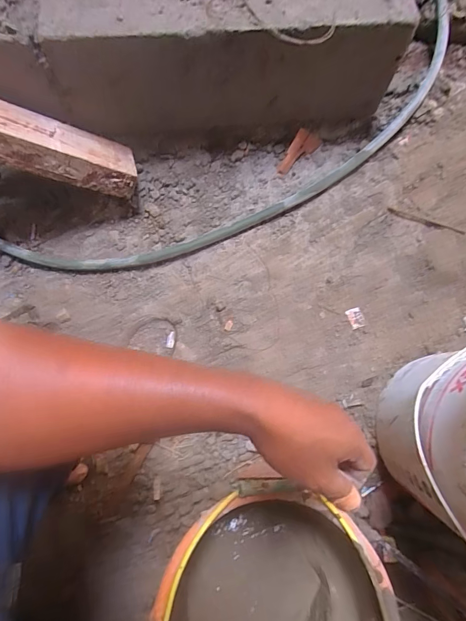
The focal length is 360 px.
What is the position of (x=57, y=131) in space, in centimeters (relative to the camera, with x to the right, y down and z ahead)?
(-31.5, -32.1, 65.2)

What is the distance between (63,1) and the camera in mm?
584

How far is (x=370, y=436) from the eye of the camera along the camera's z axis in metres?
0.66

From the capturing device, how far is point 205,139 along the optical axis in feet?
2.54

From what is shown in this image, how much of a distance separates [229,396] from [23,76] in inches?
26.97

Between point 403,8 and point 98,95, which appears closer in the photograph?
point 403,8

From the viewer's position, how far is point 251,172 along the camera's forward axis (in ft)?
2.54

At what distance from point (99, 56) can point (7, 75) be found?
0.17 metres

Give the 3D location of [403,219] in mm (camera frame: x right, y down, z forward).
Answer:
(350, -186, 746)

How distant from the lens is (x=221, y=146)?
79.2 centimetres

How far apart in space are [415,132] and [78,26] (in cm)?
67.1

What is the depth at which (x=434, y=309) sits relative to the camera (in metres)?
0.72

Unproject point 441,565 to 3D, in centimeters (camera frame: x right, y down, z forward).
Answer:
(36.2, 44.3, 63.1)

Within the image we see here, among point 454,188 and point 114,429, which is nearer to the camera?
point 114,429

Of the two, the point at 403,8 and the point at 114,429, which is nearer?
the point at 114,429

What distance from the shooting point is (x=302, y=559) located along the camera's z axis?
1.786ft

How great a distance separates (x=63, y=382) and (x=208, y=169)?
64.6 centimetres

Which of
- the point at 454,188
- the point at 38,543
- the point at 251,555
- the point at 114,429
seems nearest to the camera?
the point at 114,429

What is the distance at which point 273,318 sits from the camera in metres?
0.72

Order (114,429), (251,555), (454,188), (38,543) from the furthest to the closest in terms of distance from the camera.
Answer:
(454,188) → (38,543) → (251,555) → (114,429)

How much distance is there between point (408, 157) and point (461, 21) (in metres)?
0.37

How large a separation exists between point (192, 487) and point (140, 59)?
29.05 inches

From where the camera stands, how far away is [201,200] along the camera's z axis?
2.504 feet
